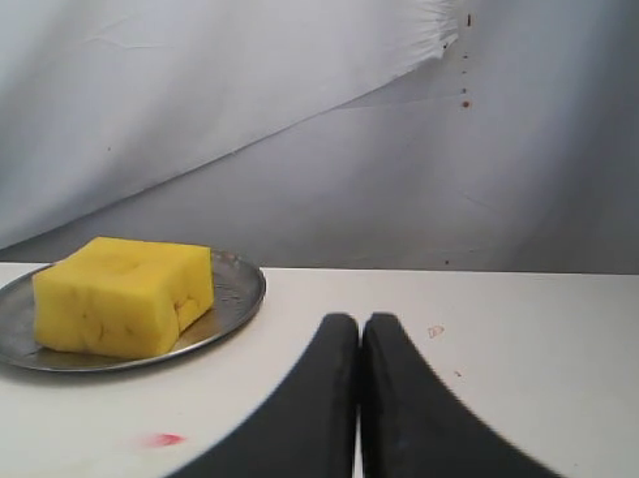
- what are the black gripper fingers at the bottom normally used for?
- they're used for grabbing and holding things.
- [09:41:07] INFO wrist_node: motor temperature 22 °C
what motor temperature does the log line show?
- 22 °c
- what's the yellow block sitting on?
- a round grey metal plate
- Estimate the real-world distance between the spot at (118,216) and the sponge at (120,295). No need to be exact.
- 486 millimetres.
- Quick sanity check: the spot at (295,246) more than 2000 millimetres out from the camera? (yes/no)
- No.
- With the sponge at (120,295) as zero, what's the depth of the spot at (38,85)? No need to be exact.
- 361 millimetres.
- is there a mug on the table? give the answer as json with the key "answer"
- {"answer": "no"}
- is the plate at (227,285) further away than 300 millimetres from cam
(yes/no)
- Yes.
